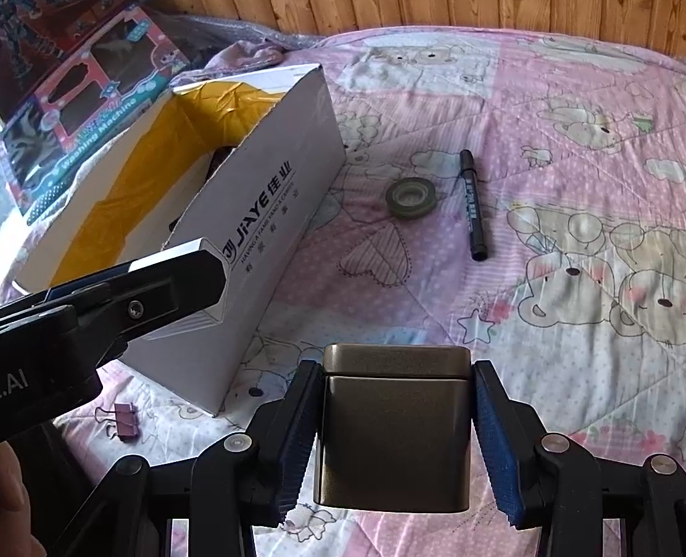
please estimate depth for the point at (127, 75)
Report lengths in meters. 0.636m.
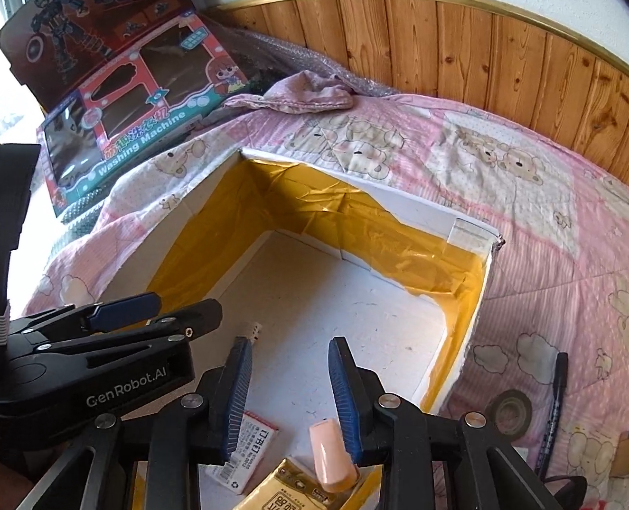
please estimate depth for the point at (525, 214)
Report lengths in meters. 0.304m.
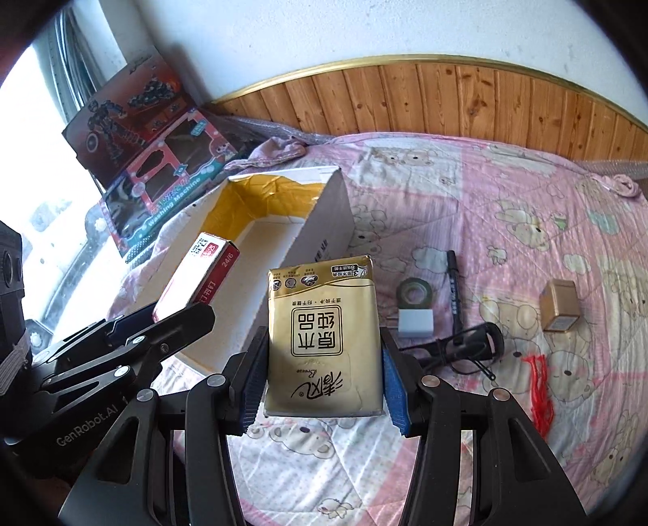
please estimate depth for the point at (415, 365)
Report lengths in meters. 0.087m.
